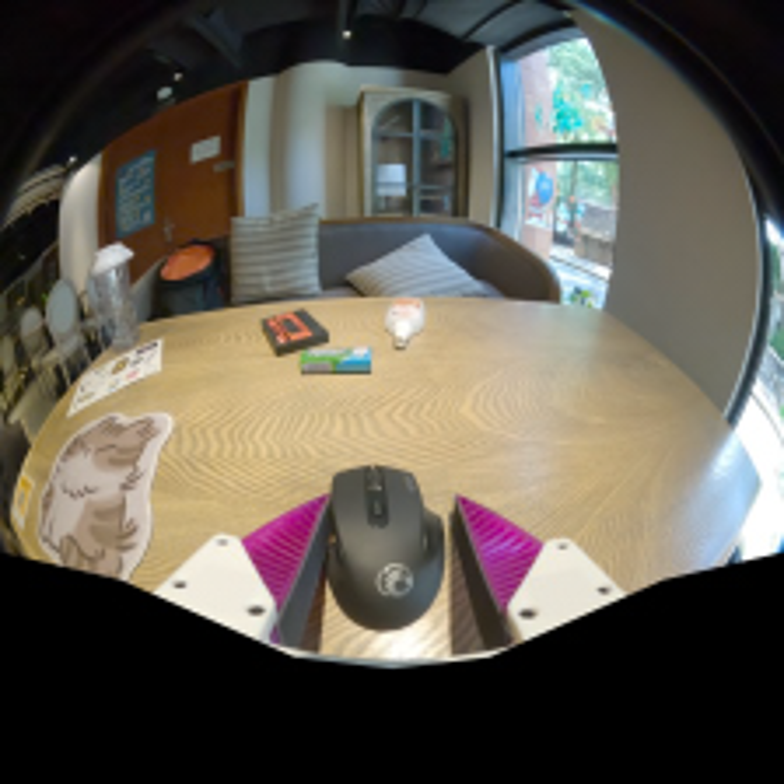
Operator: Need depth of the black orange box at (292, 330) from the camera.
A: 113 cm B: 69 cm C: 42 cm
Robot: C
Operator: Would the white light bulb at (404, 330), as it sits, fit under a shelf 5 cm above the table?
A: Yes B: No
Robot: A
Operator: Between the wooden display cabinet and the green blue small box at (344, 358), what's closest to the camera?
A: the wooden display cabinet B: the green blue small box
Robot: B
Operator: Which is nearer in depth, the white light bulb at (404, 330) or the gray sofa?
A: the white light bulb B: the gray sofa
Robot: A
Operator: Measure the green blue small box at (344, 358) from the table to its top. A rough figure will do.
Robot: 2 cm
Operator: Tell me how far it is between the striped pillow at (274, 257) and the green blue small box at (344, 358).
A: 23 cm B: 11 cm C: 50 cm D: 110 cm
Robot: D
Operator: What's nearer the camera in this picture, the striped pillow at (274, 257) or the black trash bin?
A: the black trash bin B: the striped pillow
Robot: A
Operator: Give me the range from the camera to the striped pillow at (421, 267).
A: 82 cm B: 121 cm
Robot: B
